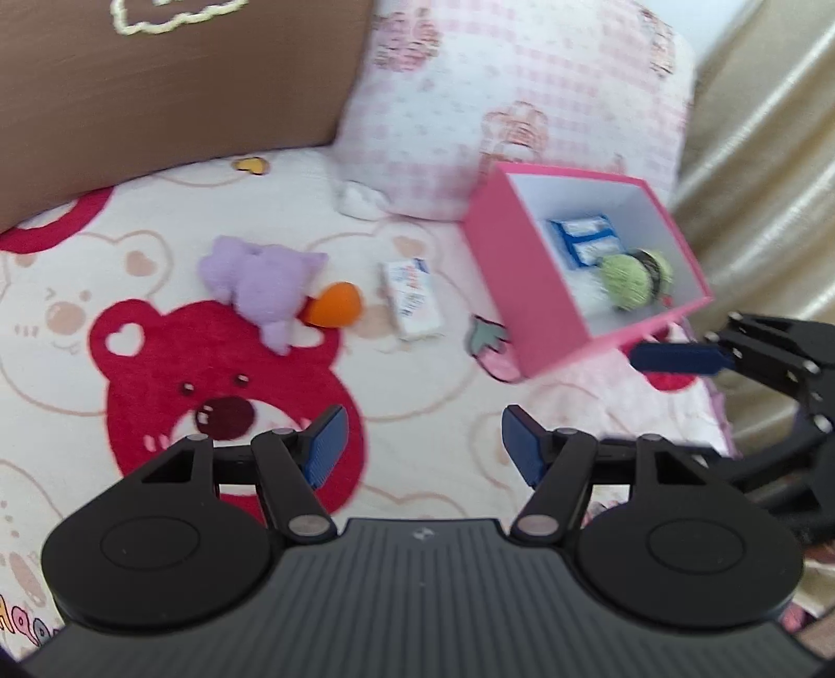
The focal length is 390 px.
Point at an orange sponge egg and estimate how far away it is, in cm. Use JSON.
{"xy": [337, 307], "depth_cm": 34.6}
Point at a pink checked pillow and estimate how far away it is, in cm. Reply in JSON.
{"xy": [462, 85], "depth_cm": 37.2}
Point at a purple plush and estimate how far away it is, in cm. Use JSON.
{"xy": [265, 281], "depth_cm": 31.7}
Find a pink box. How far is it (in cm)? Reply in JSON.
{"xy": [505, 227], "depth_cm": 38.4}
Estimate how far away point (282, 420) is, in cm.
30.7
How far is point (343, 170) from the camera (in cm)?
41.6
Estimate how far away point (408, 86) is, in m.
0.365
